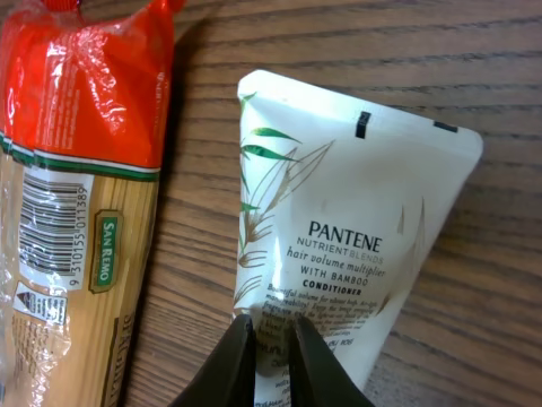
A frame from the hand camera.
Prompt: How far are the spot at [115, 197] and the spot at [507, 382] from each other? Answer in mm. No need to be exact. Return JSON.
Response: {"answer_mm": 154}

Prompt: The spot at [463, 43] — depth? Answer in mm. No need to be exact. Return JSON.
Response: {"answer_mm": 118}

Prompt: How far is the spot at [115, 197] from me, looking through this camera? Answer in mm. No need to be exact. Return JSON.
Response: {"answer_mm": 141}

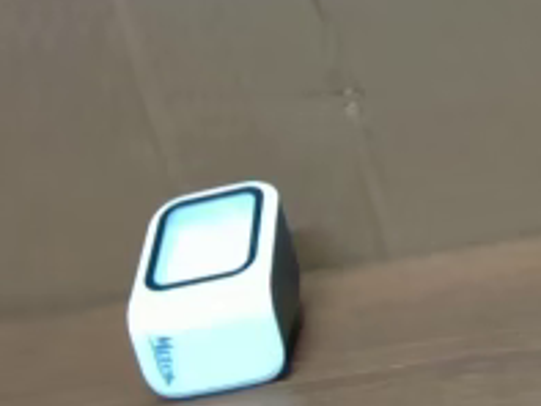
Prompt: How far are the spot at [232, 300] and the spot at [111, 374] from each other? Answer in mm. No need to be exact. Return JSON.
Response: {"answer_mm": 139}

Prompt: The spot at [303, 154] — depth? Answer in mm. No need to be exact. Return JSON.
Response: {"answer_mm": 660}

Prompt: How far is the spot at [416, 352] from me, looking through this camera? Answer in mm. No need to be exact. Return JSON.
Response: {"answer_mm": 520}

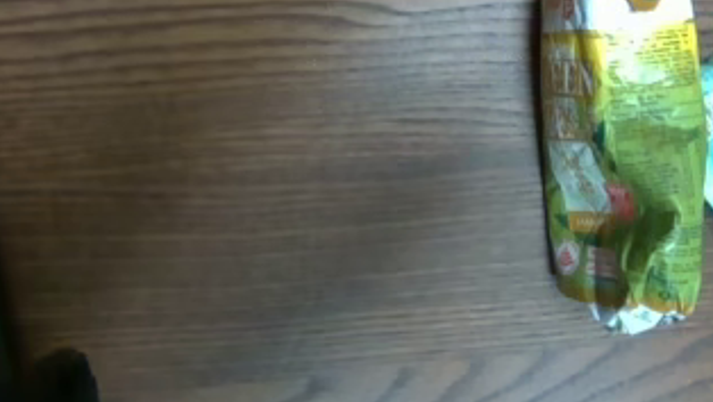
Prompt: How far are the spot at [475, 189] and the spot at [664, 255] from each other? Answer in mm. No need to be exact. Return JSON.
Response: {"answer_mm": 84}

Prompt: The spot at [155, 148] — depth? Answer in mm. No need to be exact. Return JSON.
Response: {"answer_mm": 304}

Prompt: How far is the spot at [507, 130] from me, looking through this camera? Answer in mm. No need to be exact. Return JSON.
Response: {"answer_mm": 299}

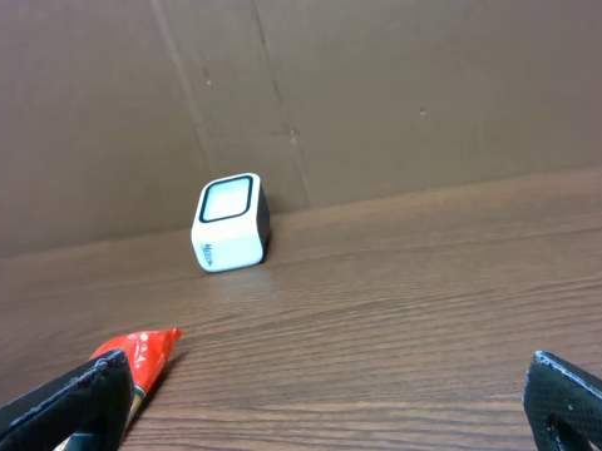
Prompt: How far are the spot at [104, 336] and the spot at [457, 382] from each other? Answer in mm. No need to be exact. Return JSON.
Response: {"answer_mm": 395}

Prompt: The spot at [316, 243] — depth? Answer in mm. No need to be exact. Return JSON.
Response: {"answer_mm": 555}

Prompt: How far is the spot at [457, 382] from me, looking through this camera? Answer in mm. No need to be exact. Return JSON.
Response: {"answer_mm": 297}

